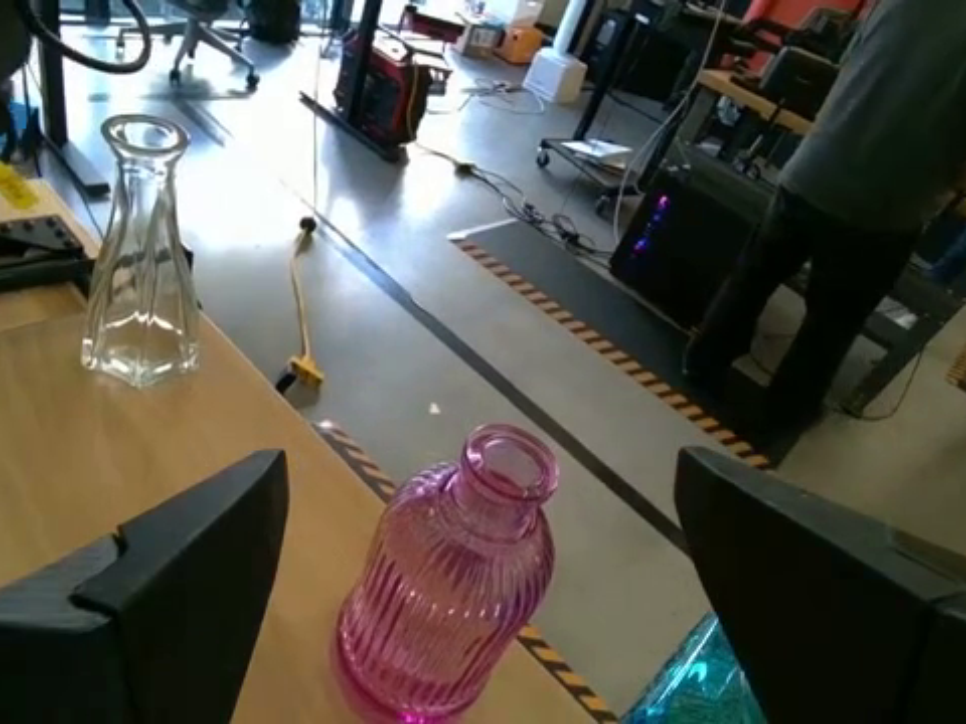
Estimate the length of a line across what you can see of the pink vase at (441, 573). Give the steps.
Real size ≈ 5.7 cm
Endpoints: (373, 543), (533, 614)
Apparent size = √((533 − 373)² + (614 − 543)²) = 175 px
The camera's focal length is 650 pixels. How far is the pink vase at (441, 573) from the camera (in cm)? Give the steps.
Depth = focal length × real size ÷ apparent size = 650 × 5.7 ÷ 175 = 21.2 cm
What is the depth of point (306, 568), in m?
0.290
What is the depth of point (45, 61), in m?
2.126
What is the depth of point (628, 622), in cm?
153.0
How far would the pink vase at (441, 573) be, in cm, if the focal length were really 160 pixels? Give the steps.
Depth = focal length × real size ÷ apparent size = 160 × 5.7 ÷ 175 = 5.2 cm
